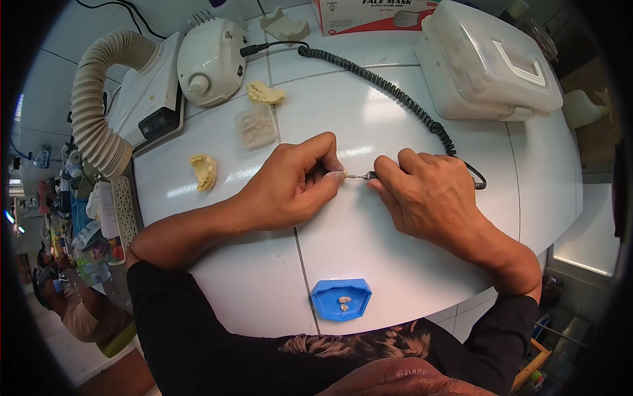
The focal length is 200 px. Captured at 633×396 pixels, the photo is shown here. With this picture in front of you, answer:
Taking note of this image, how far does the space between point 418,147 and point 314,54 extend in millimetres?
205

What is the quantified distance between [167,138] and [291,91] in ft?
0.77

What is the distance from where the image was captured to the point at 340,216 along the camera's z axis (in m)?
0.26

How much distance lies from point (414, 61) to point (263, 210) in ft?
1.02

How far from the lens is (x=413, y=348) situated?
0.703 feet

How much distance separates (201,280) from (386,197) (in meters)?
0.33

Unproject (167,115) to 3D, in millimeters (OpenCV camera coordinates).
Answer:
(-232, -117, 231)

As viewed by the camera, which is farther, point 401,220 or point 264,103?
point 264,103

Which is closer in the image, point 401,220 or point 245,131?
point 401,220

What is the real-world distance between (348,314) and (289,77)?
0.36m

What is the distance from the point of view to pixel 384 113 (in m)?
0.26

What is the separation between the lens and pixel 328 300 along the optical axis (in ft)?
0.84

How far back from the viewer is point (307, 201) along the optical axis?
0.20 m

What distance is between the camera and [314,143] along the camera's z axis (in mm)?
200

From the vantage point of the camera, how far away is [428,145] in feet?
0.82

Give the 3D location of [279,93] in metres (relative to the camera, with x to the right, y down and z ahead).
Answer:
(-0.054, -0.133, 0.250)

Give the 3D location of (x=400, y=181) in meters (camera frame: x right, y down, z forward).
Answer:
(0.083, -0.011, 0.195)

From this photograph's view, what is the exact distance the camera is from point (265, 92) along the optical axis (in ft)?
0.85

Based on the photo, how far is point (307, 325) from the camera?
0.882 ft

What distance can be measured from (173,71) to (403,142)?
0.37 meters
